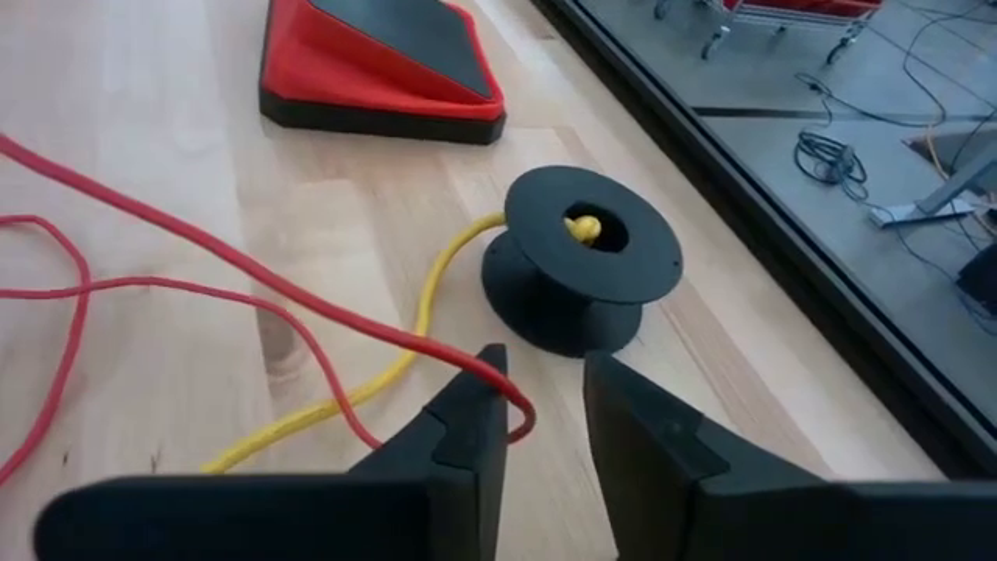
width of the small black reel in scene: 5.3 centimetres
